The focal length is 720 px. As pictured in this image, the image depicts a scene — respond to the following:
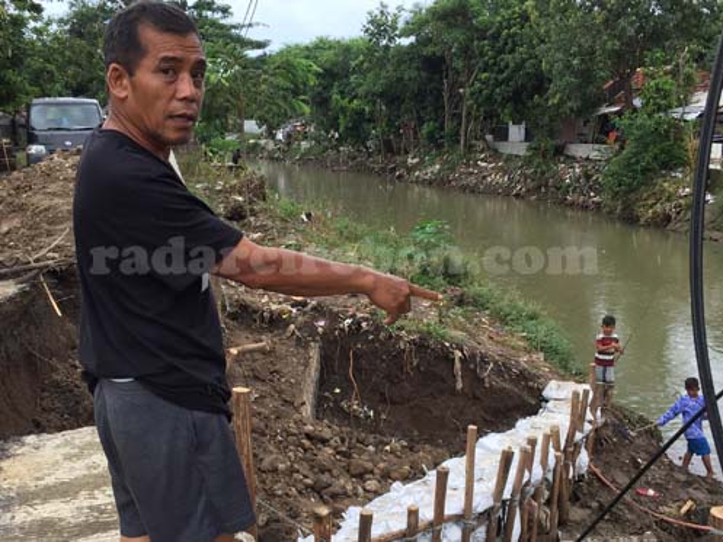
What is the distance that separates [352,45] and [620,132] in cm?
1846

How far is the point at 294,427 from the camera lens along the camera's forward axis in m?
4.51

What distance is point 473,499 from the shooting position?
3835 millimetres

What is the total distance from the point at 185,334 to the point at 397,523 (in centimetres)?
233

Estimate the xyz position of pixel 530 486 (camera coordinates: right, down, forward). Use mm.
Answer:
(988, 1262, 4272)

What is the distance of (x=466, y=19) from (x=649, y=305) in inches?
693

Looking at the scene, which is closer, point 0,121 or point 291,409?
point 291,409

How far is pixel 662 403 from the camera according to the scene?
25.1 ft

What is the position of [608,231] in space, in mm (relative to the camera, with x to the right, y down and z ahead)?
(6051, -962, 17893)

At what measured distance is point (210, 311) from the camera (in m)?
1.73

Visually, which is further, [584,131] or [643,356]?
[584,131]

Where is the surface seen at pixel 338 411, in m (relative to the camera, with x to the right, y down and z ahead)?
(-0.19, 1.13, 5.80)

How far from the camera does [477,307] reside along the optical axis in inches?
329

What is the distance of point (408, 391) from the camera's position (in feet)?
19.6

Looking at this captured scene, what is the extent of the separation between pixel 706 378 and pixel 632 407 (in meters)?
6.48

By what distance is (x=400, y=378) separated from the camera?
6.03 meters

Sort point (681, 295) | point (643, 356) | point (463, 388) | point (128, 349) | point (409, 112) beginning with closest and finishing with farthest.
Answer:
point (128, 349) → point (463, 388) → point (643, 356) → point (681, 295) → point (409, 112)

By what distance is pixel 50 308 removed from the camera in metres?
5.83

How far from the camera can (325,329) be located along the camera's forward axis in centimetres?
610

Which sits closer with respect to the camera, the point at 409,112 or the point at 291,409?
the point at 291,409

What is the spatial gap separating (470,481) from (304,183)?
2699 centimetres

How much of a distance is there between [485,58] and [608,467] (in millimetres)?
21718

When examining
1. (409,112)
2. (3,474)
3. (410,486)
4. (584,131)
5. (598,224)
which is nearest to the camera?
(3,474)
